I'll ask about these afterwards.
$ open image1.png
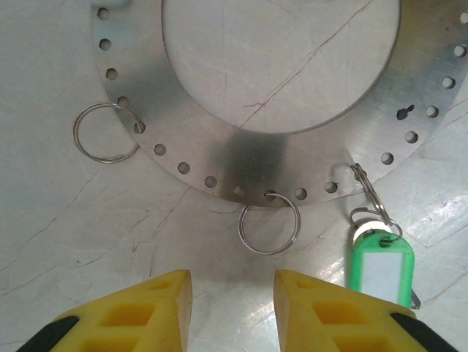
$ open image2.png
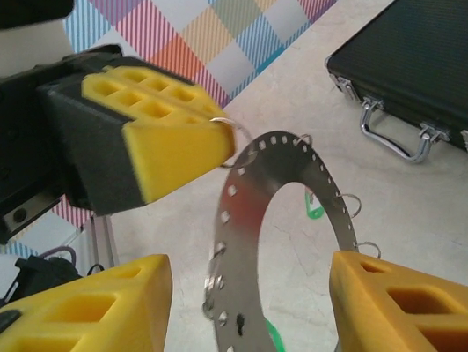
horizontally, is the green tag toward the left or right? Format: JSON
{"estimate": "right"}
